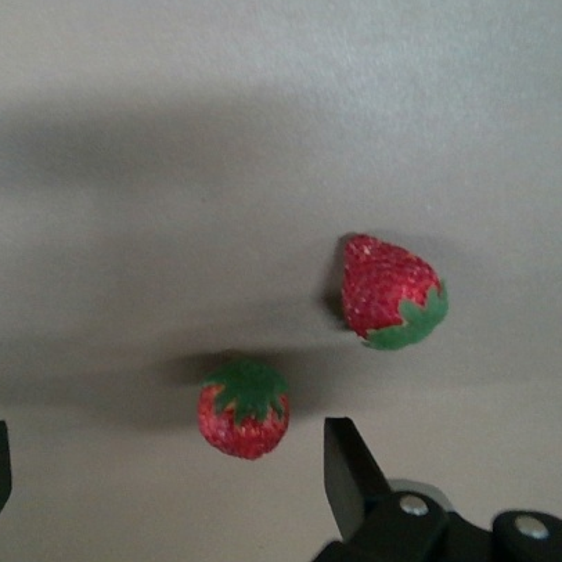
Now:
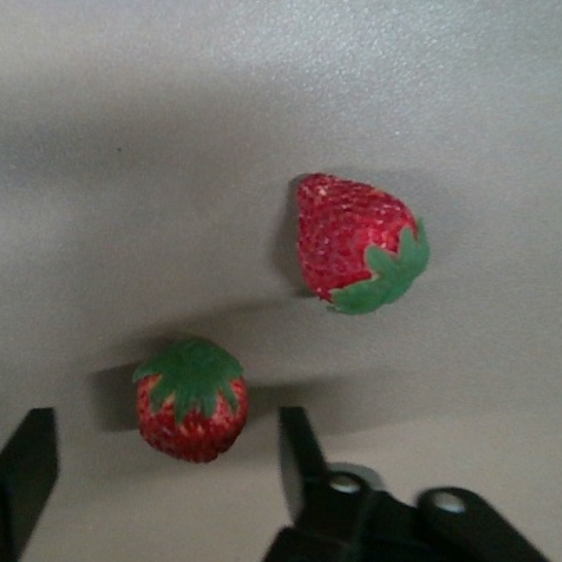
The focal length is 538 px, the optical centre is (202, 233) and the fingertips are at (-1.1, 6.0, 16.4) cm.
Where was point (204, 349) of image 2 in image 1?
[258, 366]
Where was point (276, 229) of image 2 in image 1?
[324, 273]
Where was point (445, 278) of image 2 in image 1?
[457, 327]
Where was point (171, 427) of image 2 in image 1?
[229, 428]
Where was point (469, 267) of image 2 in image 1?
[478, 319]
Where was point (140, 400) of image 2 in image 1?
[203, 404]
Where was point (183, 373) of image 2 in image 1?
[242, 385]
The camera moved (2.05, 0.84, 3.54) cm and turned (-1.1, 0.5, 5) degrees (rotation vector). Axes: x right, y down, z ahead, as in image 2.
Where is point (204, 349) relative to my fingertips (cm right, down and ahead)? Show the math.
Match in image 1: (258, 366)
Lens distortion: small
Corrected for the turn = (258, 366) rotated by (1.1, -0.5, -5) degrees = (264, 350)
Parallax in x = 264 - 204 = 60 px
Pixels from centre = 264 - 202 = 62 px
Depth = (focal length * move right - pixels from centre * move ahead) / parallax = (538 * 2.05 - 62 * 3.54) / 60 = (1102.9 - 219.48) / 60 = 883.42 / 60 = 14.7 cm
Right of the camera = (x - centre x) * depth / focal length = (204 - 202) * 14.7 / 538 = 0.1 cm
Down from the camera = (y - centre y) * depth / focal length = (349 - 233) * 14.7 / 538 = 3.2 cm
Offset = (right, down, depth) - fingertips = (0.1, 3.2, 14.7) - (-1.1, 6.0, 16.4) = (1.2, -2.8, -1.7) cm
Between the fingers? no
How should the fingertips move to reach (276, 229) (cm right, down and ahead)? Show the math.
Match in image 1: (324, 273)
Lens distortion: small
Corrected for the turn = (324, 273) rotated by (1.1, -0.5, -5) degrees = (322, 252)
Parallax in x = 322 - 276 = 46 px
Pixels from centre = 322 - 202 = 120 px
Depth = (focal length * move right - pixels from centre * move ahead) / parallax = (538 * 2.05 - 120 * 3.54) / 46 = (1102.9 - 424.8) / 46 = 678.1 / 46 = 14.7 cm
Right of the camera = (x - centre x) * depth / focal length = (276 - 202) * 14.7 / 538 = 2.0 cm
Down from the camera = (y - centre y) * depth / focal length = (229 - 233) * 14.7 / 538 = -0.1 cm
Offset = (right, down, depth) - fingertips = (2.0, -0.1, 14.7) - (-1.1, 6.0, 16.4) = (3.1, -6.1, -1.7) cm
Between the fingers? no
